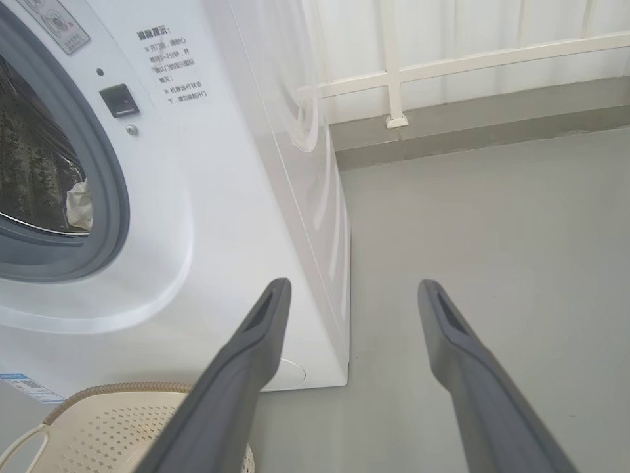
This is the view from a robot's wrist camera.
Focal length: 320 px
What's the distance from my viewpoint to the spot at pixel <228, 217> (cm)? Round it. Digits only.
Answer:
29
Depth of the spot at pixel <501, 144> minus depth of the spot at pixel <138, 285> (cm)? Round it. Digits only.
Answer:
47
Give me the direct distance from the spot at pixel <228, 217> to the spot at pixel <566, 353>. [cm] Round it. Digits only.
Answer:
50
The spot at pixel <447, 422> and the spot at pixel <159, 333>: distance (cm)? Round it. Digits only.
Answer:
40
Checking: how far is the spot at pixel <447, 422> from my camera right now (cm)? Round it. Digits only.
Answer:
41
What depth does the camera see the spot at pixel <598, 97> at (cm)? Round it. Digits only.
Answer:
81
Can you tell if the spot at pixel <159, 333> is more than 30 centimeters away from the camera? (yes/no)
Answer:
yes
